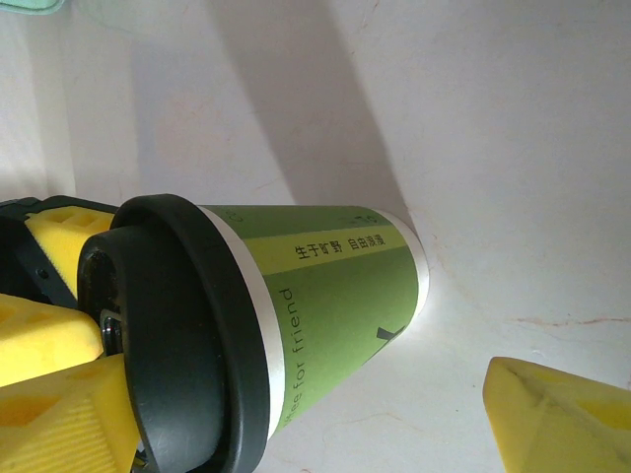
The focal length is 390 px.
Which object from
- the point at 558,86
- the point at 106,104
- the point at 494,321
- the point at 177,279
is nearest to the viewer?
the point at 177,279

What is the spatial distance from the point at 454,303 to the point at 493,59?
0.096 meters

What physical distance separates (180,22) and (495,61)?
0.811 ft

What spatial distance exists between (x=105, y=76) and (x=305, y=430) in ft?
1.354

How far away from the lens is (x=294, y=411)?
0.371ft

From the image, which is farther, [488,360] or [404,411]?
[404,411]

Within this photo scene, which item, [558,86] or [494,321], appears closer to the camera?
[558,86]

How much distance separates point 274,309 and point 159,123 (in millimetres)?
297

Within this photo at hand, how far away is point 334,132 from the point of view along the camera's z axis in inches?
7.80

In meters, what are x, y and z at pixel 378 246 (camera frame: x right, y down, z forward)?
(0.025, 0.004, 0.148)

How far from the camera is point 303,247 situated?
120mm

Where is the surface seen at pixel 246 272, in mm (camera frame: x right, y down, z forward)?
(-17, 9, 99)

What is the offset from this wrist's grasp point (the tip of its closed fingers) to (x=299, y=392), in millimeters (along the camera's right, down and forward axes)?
(-5, 11, 15)

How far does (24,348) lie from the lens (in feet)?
0.362

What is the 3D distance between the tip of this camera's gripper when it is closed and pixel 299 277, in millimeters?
29

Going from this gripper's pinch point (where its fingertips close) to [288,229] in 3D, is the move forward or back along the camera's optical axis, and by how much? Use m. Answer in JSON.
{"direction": "forward", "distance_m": 0.030}

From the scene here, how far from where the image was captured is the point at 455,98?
0.496ft

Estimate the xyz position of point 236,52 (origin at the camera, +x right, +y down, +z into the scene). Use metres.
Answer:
(-0.050, -0.118, 0.248)

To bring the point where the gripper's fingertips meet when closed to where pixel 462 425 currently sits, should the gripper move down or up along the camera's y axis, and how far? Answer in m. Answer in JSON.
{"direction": "down", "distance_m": 0.050}

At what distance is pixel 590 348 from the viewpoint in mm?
130

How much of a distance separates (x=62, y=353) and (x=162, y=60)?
0.916ft

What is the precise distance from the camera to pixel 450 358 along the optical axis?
16.9 cm

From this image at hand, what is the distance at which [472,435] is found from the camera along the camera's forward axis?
167 millimetres

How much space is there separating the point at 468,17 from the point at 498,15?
11 mm

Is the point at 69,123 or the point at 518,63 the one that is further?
the point at 69,123

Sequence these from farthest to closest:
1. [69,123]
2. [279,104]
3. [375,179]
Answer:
[69,123], [279,104], [375,179]

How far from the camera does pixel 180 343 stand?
0.287 ft
